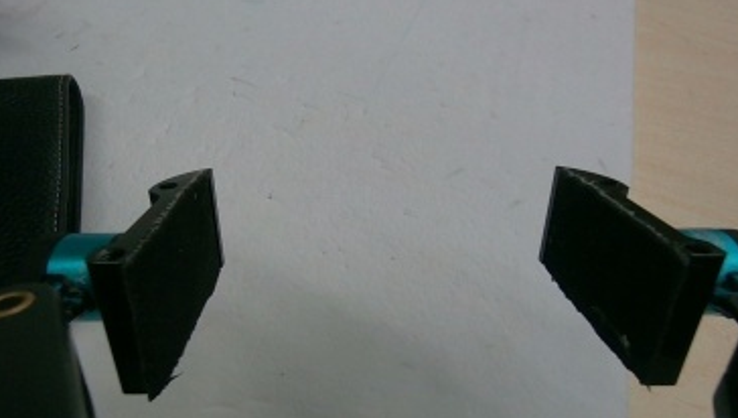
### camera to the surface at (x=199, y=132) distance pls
186 mm

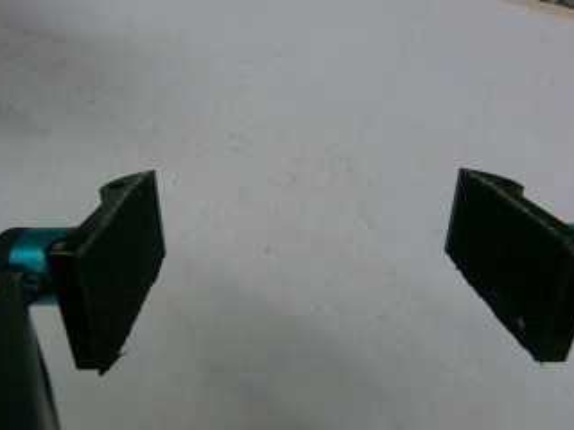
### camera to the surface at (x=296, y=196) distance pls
186 mm

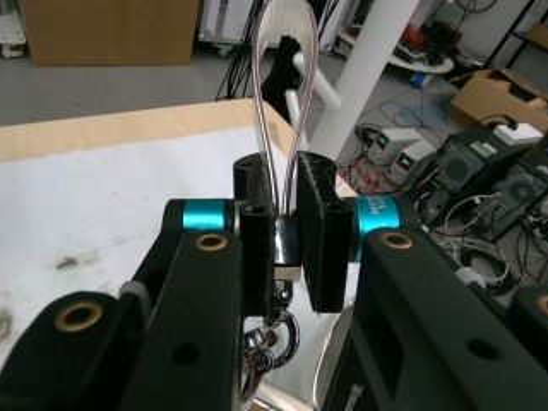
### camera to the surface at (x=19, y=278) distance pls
279 mm

